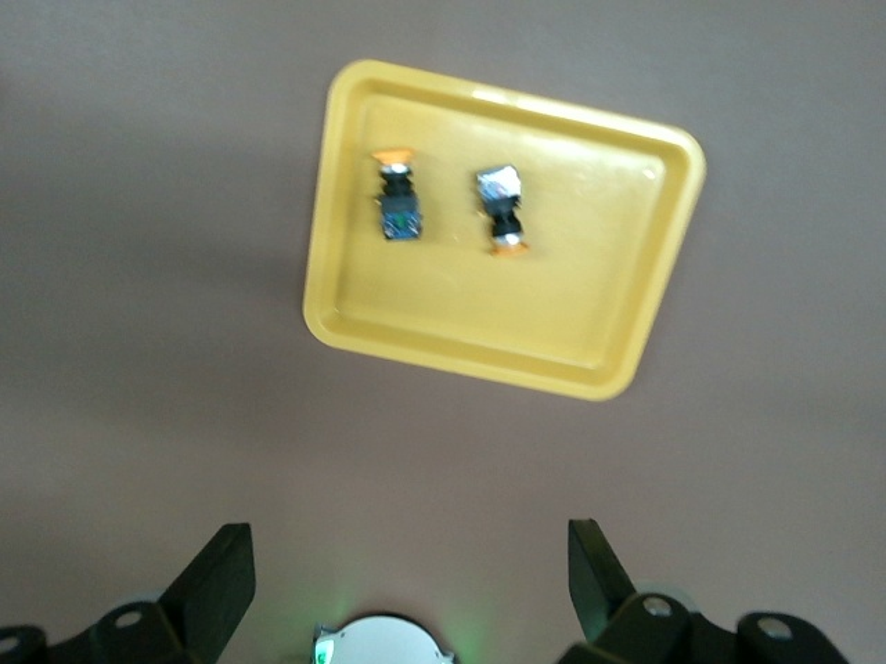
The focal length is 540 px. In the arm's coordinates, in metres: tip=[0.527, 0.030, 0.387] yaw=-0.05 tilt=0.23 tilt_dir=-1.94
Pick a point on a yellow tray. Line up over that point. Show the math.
Yellow tray: at (348, 324)
Where the gripper would land: (459, 266)
Offset right in the picture ≈ -0.114 m
Offset up in the picture ≈ -0.058 m
Picture right, in the arm's axes = (cos(yaw), sin(yaw)) = (cos(-0.05), sin(-0.05)) = (0.999, -0.050)
Picture up, in the arm's axes = (-sin(yaw), cos(yaw)) = (0.050, 0.999)
Move = offset right * picture right + offset up * picture up = -0.114 * (0.999, -0.050) + (-0.058) * (0.050, 0.999) = (-0.117, -0.052) m
Target = tip + move = (0.527, 0.030) + (-0.117, -0.052) = (0.410, -0.022) m
Length of the move = sqrt((-0.117)^2 + (-0.052)^2) = 0.128 m
Lined up already (within 0.02 m)? 0.128 >= 0.02, so no
